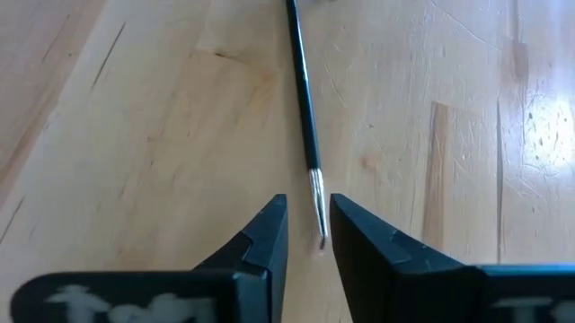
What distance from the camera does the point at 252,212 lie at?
5.12 inches

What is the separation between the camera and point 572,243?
16.0cm

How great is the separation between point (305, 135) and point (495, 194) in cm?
11.0

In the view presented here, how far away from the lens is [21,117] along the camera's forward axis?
0.121m

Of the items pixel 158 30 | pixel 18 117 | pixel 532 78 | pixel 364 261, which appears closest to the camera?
pixel 364 261

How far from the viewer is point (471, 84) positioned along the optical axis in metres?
0.172

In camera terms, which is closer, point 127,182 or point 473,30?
point 127,182

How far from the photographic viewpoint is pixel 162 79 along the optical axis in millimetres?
136

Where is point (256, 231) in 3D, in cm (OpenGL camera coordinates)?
(-0.7, -1.8, -7.5)

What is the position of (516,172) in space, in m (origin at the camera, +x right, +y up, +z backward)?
(0.130, -0.007, -0.163)

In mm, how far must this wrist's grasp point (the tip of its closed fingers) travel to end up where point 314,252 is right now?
32

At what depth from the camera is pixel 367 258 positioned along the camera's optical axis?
71 millimetres

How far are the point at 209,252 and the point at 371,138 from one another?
0.095 meters

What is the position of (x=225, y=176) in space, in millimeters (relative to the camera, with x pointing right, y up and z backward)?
(-27, -7, -131)

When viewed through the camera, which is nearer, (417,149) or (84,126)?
(84,126)

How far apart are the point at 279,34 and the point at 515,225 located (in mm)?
162

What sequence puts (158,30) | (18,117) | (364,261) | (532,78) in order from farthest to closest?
(532,78) > (158,30) > (18,117) > (364,261)

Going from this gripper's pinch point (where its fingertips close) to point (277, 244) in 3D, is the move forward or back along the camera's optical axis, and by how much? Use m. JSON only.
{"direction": "back", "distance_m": 0.039}

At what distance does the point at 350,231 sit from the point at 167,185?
8.2 centimetres

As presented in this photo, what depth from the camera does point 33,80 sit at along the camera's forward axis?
0.125m

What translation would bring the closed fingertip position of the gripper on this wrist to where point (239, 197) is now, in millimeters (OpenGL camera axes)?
(-31, 2, -21)

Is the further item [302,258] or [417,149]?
[417,149]

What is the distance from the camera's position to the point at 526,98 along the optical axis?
17.8cm

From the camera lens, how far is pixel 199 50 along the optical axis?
0.469ft

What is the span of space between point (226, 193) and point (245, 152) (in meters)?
0.021

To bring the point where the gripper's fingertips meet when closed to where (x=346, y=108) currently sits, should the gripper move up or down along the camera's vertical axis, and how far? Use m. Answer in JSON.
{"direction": "up", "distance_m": 0.045}

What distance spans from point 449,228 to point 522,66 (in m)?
0.121
